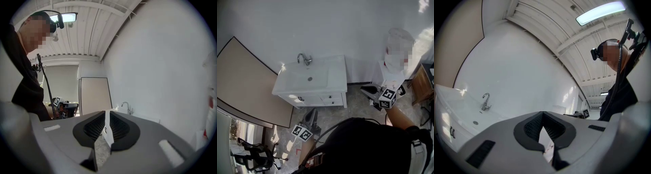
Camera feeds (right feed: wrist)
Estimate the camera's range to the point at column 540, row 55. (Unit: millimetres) Around 1231 mm
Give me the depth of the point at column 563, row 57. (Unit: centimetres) Around 154 cm
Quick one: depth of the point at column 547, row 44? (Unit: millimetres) Around 1227 mm
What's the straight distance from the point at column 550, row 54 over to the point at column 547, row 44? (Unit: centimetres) Around 35 cm
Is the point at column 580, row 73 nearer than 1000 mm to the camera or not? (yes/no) No
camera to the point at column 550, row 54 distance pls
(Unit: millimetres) Around 1498 mm
